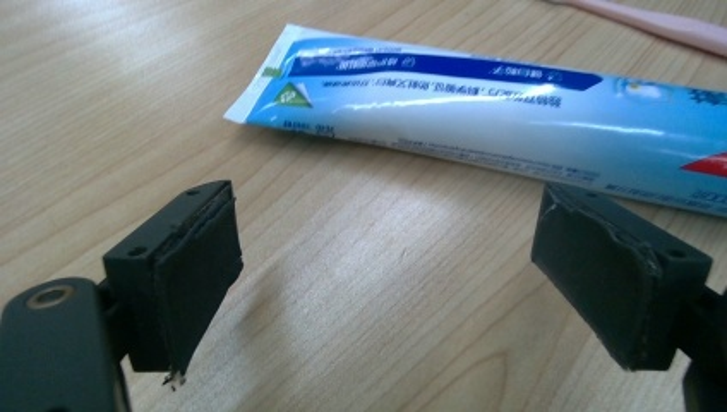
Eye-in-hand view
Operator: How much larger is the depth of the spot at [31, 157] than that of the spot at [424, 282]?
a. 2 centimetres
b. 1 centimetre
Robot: a
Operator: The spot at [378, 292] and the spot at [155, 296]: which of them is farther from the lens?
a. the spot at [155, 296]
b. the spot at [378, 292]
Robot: b
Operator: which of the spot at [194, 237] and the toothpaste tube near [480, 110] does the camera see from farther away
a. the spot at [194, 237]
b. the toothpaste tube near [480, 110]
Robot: b
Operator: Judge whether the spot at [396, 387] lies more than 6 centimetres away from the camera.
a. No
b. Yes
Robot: b
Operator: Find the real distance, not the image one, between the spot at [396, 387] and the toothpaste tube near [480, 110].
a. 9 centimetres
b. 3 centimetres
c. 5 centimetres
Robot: a
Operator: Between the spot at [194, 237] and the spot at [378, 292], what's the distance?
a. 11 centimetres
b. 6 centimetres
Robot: b
